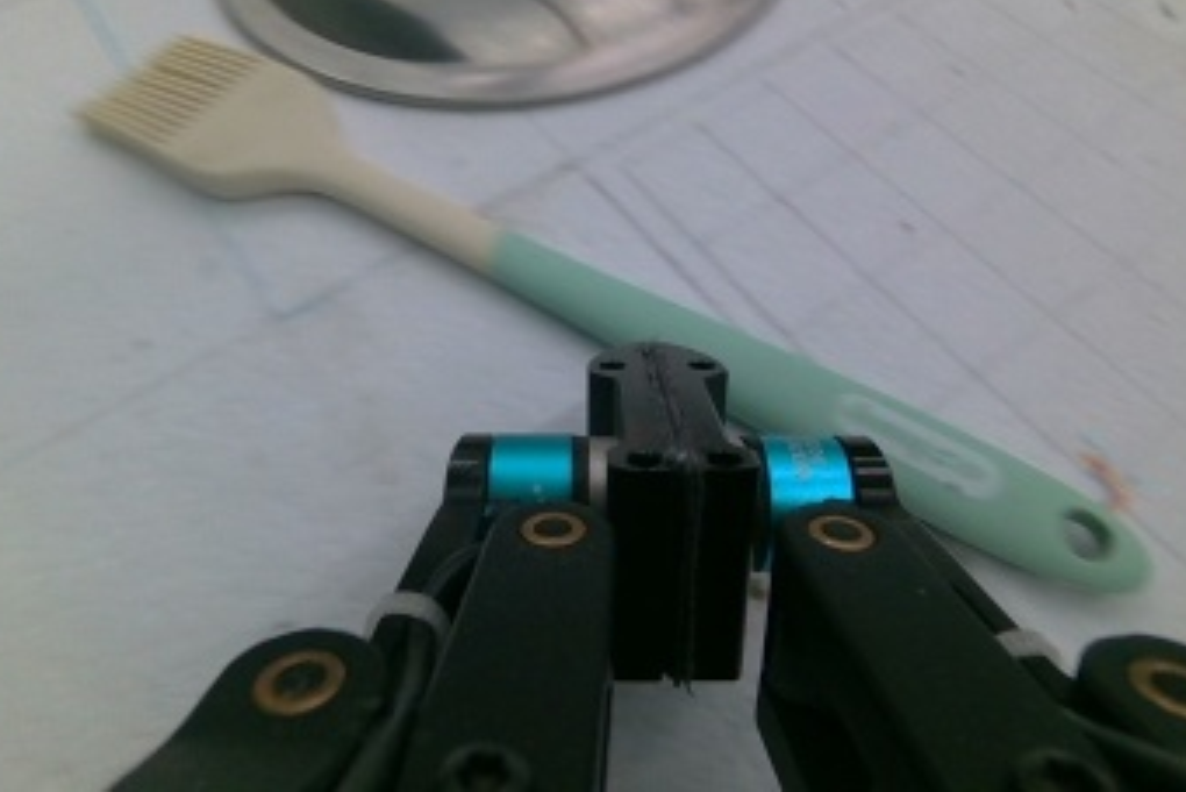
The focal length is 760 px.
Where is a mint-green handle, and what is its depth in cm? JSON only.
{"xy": [974, 490], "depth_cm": 10.6}
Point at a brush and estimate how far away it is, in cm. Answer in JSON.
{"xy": [218, 113], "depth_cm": 16.0}
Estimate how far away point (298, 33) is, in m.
0.170
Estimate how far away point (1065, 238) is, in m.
0.139
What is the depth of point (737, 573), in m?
0.077
